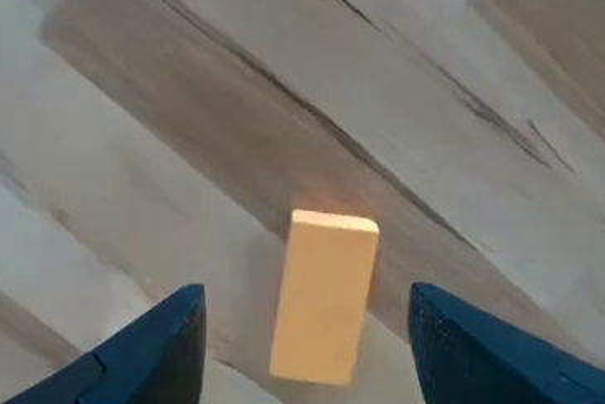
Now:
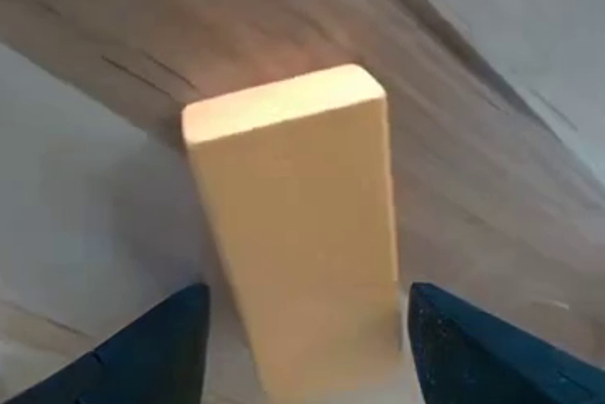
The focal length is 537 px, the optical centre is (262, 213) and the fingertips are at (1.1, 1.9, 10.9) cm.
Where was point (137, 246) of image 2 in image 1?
[253, 285]
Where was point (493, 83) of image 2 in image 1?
[453, 232]
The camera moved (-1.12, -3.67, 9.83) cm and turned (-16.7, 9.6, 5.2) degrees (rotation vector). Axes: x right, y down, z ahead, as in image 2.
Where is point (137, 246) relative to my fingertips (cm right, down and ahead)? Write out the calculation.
Same point in image 1: (253, 285)
Lens distortion: small
Corrected for the turn = (253, 285) rotated by (16.7, -9.6, -5.2) degrees = (161, 132)
Parallax in y = 132 − 246 = -114 px
Pixels from centre = 132 − 213 = -81 px
Depth = (focal length × move down − pixels from centre × move ahead) / parallax = (537 × (-3.67) − (-81) × 9.83) / (-114) = (-1970.79 − (-796.23)) / (-114) = -1174.56 / (-114) = 10.3 cm
Right of the camera = (x − centre x) × depth / focal length = (137 − 262) × 10.3 / 537 = -2.4 cm
Down from the camera = (y − centre y) × depth / focal length = (246 − 213) × 10.3 / 537 = 0.6 cm
From the fingertips = (right, down, depth) − fingertips = (-2.4, 0.6, 10.3) − (1.1, 1.9, 10.9) = (-3.5, -1.3, -0.6) cm
Would closing now pinch that exact spot? maybe
